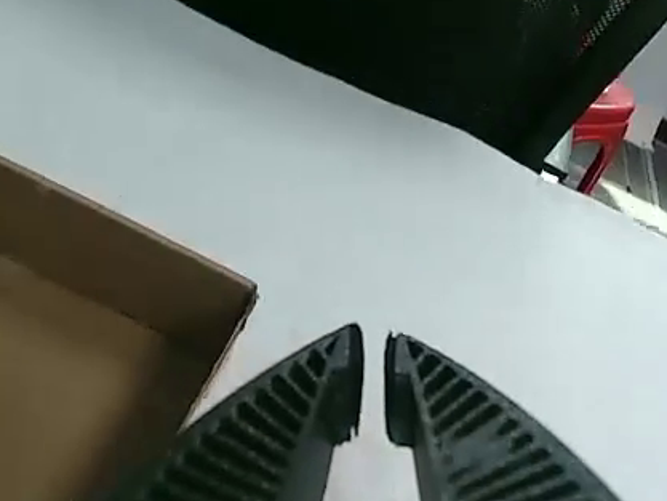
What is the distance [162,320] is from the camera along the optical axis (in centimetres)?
31.0

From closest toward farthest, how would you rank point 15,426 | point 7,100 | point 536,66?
point 15,426
point 7,100
point 536,66

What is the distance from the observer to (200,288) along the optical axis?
290 mm

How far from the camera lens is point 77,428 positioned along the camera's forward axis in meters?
0.28

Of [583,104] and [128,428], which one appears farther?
[583,104]

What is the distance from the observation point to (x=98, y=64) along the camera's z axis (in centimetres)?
42.1

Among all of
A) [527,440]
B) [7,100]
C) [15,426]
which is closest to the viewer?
[527,440]

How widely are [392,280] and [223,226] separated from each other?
0.09m

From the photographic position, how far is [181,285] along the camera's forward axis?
293mm

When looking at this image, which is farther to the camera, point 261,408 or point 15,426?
point 15,426

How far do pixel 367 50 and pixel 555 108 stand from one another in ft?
0.54

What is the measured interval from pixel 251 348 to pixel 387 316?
0.07m

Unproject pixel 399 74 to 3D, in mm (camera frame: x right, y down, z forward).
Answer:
(56, -152, 615)

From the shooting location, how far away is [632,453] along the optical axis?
35.7 cm

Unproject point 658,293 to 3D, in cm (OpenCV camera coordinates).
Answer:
(21.0, 2.8, 44.9)

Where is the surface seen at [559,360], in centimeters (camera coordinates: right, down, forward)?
(12.3, 6.0, 38.3)

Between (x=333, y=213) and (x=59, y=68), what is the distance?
16.6 centimetres

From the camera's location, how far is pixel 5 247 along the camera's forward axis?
1.024ft

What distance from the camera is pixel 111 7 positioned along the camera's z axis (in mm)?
459

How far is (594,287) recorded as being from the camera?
43.3 cm

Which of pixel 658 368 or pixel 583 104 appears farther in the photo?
pixel 583 104

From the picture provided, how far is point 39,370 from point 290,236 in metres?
0.14

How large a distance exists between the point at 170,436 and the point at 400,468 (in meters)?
0.10
